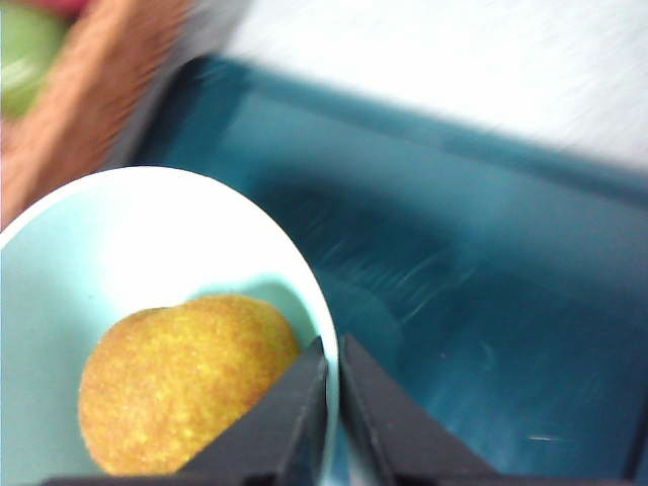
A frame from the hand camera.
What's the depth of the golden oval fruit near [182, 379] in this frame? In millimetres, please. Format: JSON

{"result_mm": 112}

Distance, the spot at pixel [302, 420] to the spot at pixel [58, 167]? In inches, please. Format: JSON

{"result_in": 7.3}

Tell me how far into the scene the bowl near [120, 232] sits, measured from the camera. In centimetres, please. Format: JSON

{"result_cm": 13.9}

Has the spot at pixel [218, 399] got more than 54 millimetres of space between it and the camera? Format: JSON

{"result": true}

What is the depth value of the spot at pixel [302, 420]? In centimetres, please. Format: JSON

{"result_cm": 8.0}

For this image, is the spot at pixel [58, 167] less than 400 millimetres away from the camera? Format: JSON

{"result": true}

